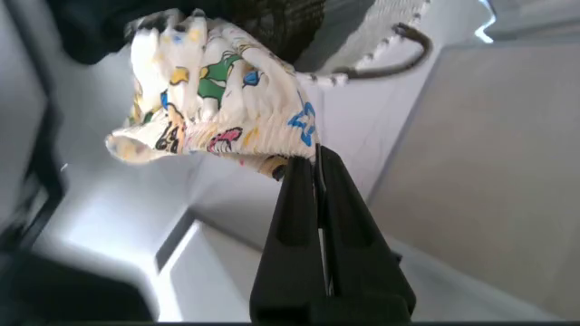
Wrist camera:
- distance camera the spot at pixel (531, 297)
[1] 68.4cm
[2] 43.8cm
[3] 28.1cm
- [1]
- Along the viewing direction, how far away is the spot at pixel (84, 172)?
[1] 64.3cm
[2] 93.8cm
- [1]
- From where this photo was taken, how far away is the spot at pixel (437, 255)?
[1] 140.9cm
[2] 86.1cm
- [2]
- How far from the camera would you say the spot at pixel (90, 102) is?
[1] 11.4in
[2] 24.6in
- [2]
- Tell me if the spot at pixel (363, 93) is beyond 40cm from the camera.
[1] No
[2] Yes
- [2]
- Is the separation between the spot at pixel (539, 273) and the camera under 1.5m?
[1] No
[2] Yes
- [2]
